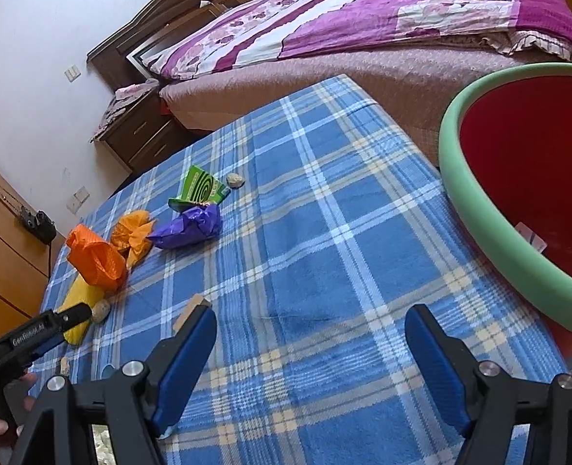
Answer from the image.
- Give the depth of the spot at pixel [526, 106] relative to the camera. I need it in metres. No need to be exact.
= 0.19
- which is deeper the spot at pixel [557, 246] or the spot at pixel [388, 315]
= spot at pixel [557, 246]
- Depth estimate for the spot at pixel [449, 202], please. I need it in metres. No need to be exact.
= 0.17
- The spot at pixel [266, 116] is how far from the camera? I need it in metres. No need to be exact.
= 0.36
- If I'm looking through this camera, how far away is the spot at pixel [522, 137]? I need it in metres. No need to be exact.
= 0.21
